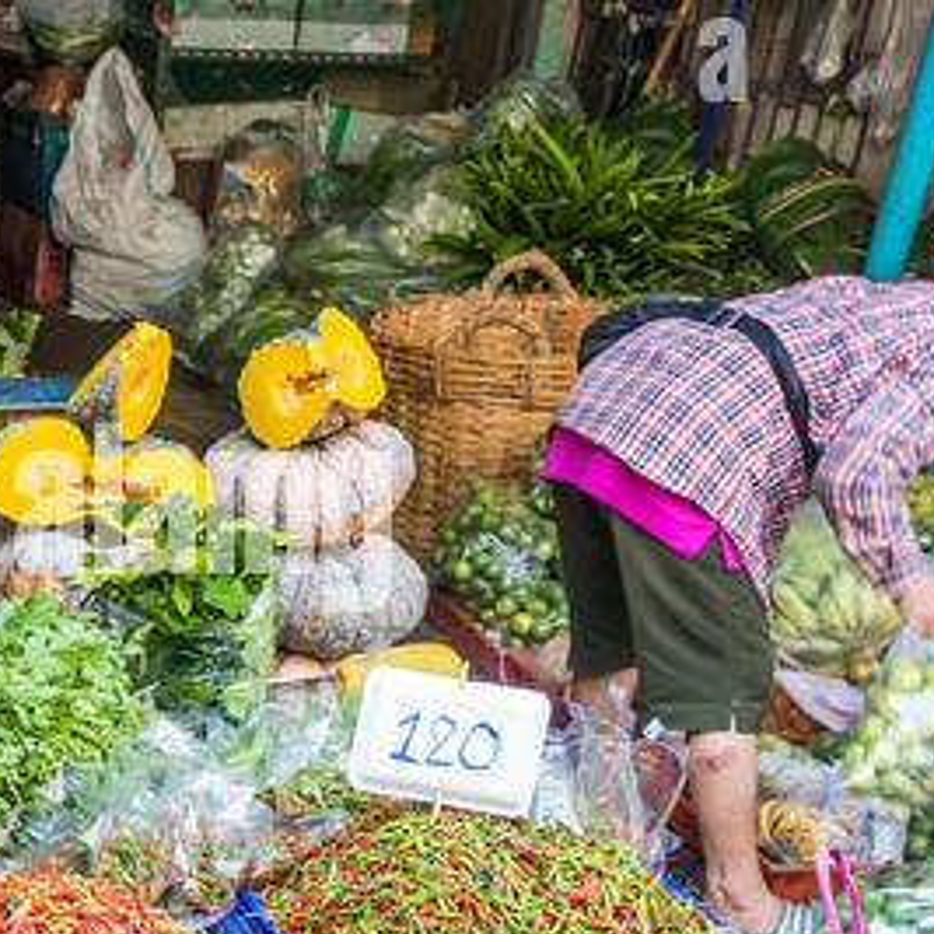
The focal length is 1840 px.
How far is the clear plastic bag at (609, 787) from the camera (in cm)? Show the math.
Opposite edges: (536, 789), (678, 841)
Actual size ~ 26.3 cm
Size in pixels = sqrt((678 - 536)**2 + (841 - 789)**2) = 151 px
Distance = focal length * actual size / size in pixels = 1840 * 26.3 / 151 = 320.5 cm
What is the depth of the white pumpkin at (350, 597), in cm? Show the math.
Opposite edges: (276, 596), (428, 596)
Actual size ~ 35.4 cm
Size in pixels = 428 - 276 = 152 px
Distance = focal length * actual size / size in pixels = 1840 * 35.4 / 152 = 428.5 cm
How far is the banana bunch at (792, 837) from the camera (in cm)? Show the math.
Opposite edges: (788, 800), (788, 868)
Actual size ~ 13.7 cm
Size in pixels = 868 - 800 = 68 px
Distance = focal length * actual size / size in pixels = 1840 * 13.7 / 68 = 370.7 cm
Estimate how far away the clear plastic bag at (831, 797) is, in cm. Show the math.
Opposite edges: (760, 788), (907, 824)
Actual size ~ 30.2 cm
Size in pixels = sqrt((907 - 760)**2 + (824 - 788)**2) = 151 px
Distance = focal length * actual size / size in pixels = 1840 * 30.2 / 151 = 368.0 cm
